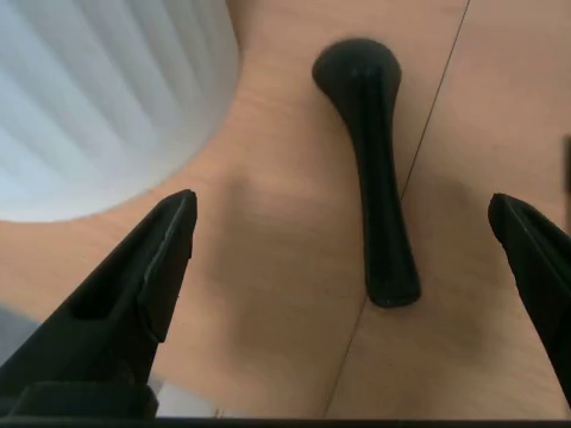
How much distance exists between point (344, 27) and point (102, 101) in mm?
167

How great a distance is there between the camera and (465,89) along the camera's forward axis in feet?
0.724

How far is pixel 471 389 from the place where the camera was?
151 mm

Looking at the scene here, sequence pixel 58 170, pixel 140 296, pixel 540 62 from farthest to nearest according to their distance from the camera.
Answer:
pixel 540 62
pixel 58 170
pixel 140 296

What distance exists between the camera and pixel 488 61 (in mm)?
231

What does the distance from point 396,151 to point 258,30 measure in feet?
0.411

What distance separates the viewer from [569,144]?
0.651ft

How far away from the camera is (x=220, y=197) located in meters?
0.197

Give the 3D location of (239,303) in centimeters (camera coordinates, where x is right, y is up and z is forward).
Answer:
(-2.0, -4.0, 17.3)

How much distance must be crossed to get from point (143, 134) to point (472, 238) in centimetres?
15.9

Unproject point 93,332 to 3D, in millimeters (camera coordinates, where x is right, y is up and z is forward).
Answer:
(-35, -21, 72)

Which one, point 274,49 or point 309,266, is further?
point 274,49

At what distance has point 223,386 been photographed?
162 mm

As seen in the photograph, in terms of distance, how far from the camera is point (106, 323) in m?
0.074

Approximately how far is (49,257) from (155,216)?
117 mm

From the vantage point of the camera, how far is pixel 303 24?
0.830 ft

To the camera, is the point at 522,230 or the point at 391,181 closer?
the point at 522,230
